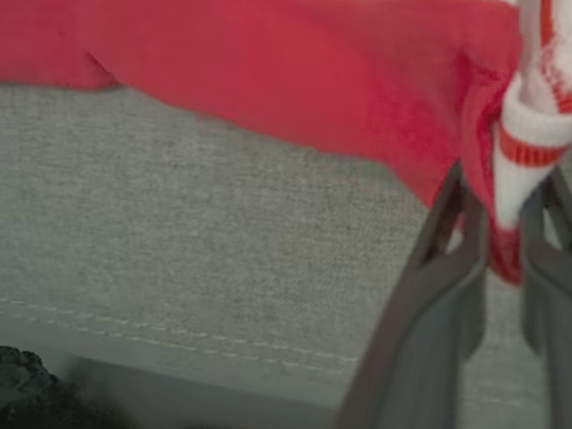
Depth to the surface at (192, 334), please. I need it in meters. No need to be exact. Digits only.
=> 0.19
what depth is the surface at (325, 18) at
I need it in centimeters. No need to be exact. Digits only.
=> 14
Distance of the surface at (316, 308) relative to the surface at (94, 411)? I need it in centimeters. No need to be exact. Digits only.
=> 36
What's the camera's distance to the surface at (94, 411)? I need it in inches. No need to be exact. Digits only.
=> 19
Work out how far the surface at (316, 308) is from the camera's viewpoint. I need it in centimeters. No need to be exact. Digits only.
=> 17
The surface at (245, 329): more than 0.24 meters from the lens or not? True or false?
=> False
